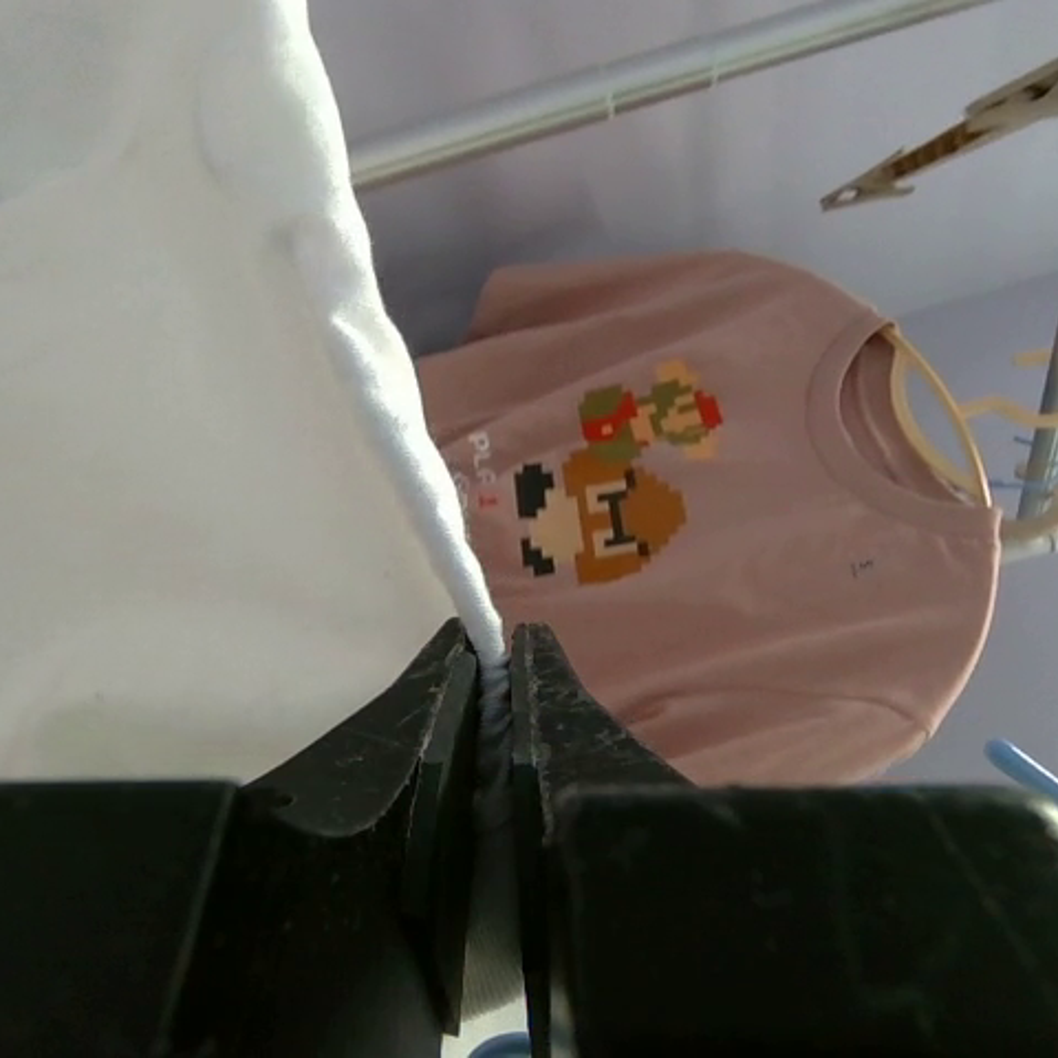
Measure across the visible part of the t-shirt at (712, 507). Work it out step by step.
Real size ≈ 29.9 cm
Edge pixels: (515, 622), (889, 405)
Size in the image = √((889 − 515)² + (622 − 405)²) = 432 px
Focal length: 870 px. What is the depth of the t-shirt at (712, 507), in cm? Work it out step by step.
Depth = focal length × real size ÷ size in the image = 870 × 29.9 ÷ 432 = 60.2 cm
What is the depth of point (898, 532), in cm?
53.3
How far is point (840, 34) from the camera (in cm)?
36.9
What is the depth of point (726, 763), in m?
0.47
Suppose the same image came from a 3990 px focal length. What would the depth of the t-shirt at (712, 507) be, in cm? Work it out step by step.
Depth = focal length × real size ÷ size in the image = 3990 × 29.9 ÷ 432 = 276.2 cm
